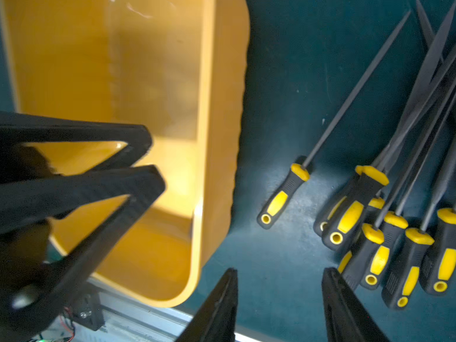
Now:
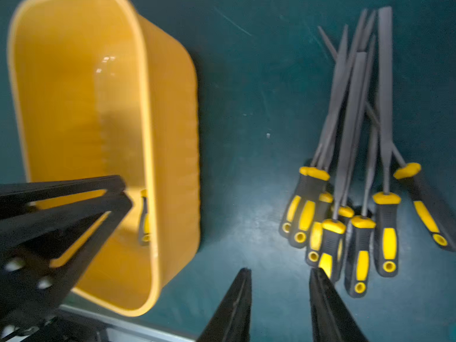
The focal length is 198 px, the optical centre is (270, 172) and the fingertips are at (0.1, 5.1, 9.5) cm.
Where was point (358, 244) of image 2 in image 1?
[412, 260]
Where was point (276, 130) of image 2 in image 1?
[334, 117]
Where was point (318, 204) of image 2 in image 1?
[365, 208]
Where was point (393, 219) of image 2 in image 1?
out of view
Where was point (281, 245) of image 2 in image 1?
[314, 242]
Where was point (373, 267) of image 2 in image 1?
[419, 283]
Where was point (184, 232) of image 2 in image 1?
[219, 218]
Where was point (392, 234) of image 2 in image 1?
[453, 255]
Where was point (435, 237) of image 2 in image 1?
out of view
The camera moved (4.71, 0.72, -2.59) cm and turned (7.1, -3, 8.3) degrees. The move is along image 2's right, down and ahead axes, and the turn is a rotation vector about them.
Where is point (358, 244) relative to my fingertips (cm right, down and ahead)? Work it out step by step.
In image 1: (412, 260)
Lens distortion: small
With the camera's turn undone = (412, 260) rotated by (-7.1, 3, -8.3) degrees = (452, 271)
Parallax in x = 452 − 358 = 94 px
Pixels from centre = 452 − 270 = 182 px
Depth = (focal length × move right − pixels from centre × move ahead) ÷ parallax = (198 × 4.71 − 182 × (-2.59)) ÷ 94 = (932.58 − (-471.38)) ÷ 94 = 1403.96 ÷ 94 = 14.9 cm
Right of the camera ≈ 6.7 cm
Down from the camera ≈ 5.1 cm
Offset = (right, down, depth) − fingertips = (6.7, 5.1, 14.9) − (0.1, 5.1, 9.5) = (6.6, 0.0, 5.4) cm
Would closing now pinch that exact spot? no
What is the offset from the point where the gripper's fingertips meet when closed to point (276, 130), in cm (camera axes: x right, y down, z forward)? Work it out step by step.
In image 1: (334, 117)
Lens distortion: small
With the camera's turn undone = (334, 117) rotated by (-7.1, 3, -8.3) degrees = (337, 133)
Parallax in x = 337 − 276 = 61 px
Pixels from centre = 337 − 270 = 67 px
Depth = (focal length × move right − pixels from centre × move ahead) ÷ parallax = (198 × 4.71 − 67 × (-2.59)) ÷ 61 = (932.58 − (-173.53)) ÷ 61 = 1106.11 ÷ 61 = 18.1 cm
Right of the camera ≈ 0.6 cm
Down from the camera ≈ -3.5 cm
Offset = (right, down, depth) − fingertips = (0.6, -3.5, 18.1) − (0.1, 5.1, 9.5) = (0.5, -8.6, 8.6) cm
Would closing now pinch that exact spot? no
